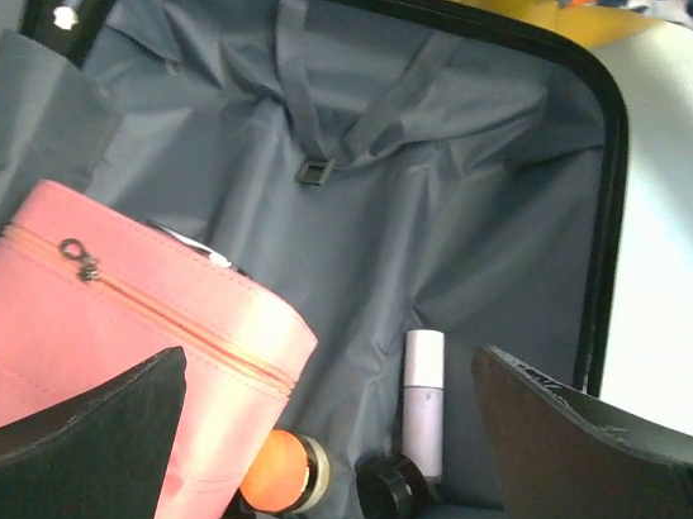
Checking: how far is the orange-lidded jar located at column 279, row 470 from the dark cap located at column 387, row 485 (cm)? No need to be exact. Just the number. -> 8
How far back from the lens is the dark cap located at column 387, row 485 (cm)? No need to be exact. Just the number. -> 35
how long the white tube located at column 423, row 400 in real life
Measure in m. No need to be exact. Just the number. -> 0.11
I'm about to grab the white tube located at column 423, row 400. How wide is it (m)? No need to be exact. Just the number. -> 0.03
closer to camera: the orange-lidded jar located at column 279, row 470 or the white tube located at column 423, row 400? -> orange-lidded jar
